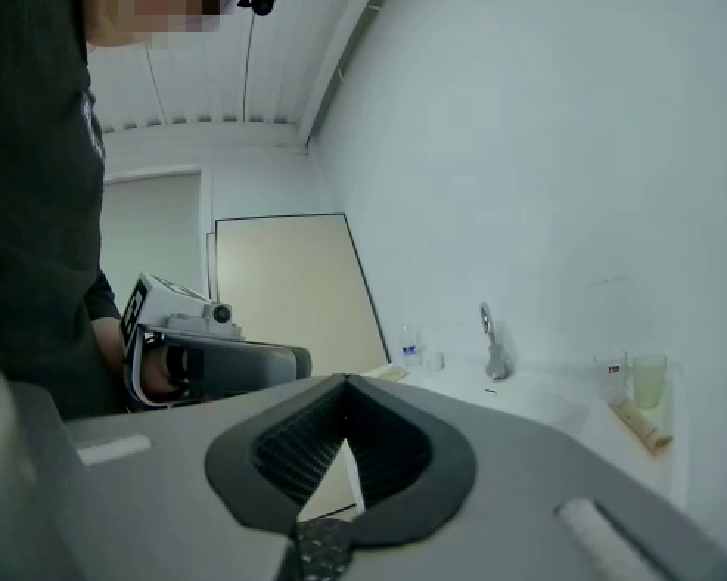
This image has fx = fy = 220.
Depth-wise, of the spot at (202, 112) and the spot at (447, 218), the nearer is the spot at (447, 218).
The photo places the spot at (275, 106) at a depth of 1.545 metres.
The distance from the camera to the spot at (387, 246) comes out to 1.205 metres.
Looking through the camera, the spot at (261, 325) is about 1.153 metres away.
